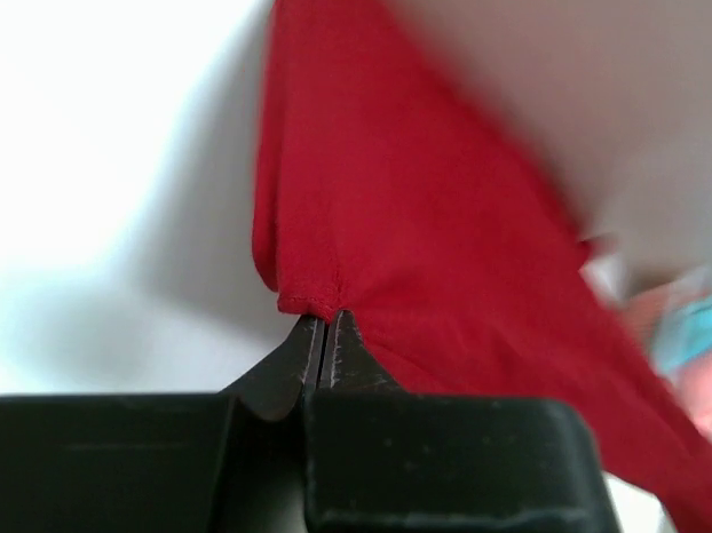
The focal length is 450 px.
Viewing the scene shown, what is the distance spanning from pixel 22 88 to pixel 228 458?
1.213 feet

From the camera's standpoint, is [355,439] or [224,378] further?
[224,378]

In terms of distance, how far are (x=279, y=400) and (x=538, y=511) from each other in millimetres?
52

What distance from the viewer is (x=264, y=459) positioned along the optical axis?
0.051 metres

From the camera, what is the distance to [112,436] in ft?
0.107

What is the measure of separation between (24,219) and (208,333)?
5.97 inches

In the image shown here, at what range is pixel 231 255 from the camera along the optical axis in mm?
374

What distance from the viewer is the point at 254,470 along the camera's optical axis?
0.169 ft

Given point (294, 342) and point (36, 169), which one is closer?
point (294, 342)

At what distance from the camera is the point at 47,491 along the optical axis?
0.099ft

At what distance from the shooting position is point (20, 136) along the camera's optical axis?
0.301m

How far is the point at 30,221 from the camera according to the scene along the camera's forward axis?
0.991 feet

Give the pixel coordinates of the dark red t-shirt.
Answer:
(422, 219)

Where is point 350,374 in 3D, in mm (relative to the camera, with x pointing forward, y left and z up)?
(89, 1, -21)

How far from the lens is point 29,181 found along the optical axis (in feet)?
0.993

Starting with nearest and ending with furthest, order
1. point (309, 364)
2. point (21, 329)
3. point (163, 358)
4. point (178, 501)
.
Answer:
point (178, 501) → point (309, 364) → point (21, 329) → point (163, 358)

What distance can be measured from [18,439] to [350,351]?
0.075 meters

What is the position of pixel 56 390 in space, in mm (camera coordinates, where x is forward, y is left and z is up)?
(306, 209, -87)
